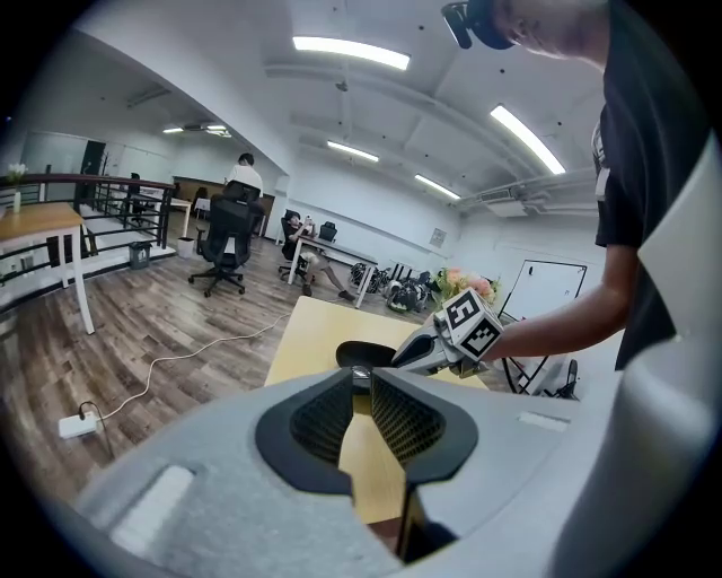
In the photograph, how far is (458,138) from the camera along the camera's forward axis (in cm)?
241.5

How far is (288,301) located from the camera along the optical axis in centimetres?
208.2

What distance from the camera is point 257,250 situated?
3.738 metres

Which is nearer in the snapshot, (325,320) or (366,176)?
(325,320)

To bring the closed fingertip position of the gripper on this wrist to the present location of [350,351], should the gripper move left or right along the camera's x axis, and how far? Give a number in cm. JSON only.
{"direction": "left", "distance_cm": 3.6}

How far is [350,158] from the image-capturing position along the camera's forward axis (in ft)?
14.067

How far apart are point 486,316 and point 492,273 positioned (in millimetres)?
4509

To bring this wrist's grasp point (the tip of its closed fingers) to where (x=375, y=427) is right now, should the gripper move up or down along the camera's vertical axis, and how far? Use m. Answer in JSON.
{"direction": "down", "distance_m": 0.190}

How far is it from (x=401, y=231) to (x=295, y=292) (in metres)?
4.063

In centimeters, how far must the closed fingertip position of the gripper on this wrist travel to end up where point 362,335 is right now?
43.3

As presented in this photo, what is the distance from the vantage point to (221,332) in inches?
45.54

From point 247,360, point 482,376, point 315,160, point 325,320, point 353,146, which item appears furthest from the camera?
point 315,160

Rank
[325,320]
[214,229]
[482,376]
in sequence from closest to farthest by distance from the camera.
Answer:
[325,320], [214,229], [482,376]

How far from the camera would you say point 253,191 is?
1.320 metres

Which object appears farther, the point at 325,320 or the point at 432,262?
the point at 432,262

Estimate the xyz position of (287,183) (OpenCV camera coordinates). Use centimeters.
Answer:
(-234.9, -322.5, 463.2)

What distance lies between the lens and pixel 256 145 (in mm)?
2566

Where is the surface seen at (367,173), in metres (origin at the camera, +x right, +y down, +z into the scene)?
(0.163, -3.497, 4.720)

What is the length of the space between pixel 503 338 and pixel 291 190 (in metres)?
6.128

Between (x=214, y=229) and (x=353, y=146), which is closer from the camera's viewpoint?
(x=214, y=229)

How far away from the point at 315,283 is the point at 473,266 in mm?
4222

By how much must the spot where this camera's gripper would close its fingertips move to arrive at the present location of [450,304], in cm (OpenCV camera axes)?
(14.6, -2.2, 16.6)

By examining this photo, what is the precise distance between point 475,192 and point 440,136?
6.300 ft

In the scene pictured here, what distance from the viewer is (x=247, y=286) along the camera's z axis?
2.011 metres

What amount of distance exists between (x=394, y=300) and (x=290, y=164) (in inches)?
192.03

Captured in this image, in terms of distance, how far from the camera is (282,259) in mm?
3766

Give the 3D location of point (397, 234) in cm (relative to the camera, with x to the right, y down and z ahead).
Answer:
(114.3, -165.9, 526.3)
